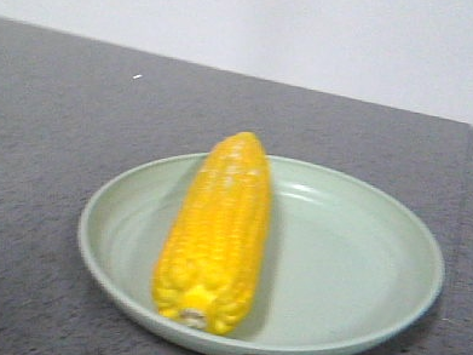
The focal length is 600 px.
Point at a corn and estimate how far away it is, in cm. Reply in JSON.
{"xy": [207, 268], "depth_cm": 26.2}
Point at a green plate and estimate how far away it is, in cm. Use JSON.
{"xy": [352, 265], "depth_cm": 34.4}
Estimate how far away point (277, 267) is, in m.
0.334
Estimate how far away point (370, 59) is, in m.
0.604
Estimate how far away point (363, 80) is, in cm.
61.1
